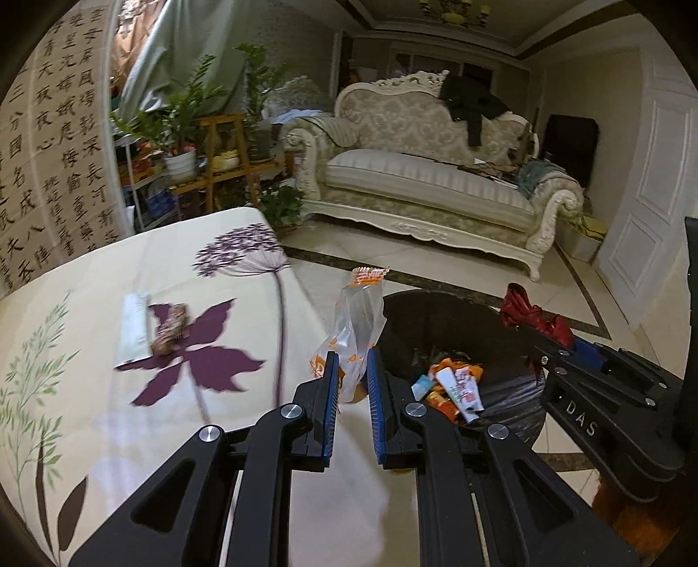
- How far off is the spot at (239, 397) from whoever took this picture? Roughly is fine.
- 16 cm
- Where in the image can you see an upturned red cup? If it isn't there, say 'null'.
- null
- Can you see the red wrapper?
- yes
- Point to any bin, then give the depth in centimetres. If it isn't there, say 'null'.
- (501, 392), 30 cm
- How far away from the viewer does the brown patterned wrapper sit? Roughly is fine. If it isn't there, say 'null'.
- 19 cm
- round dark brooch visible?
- no
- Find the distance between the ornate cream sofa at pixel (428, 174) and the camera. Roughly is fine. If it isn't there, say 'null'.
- 134 cm
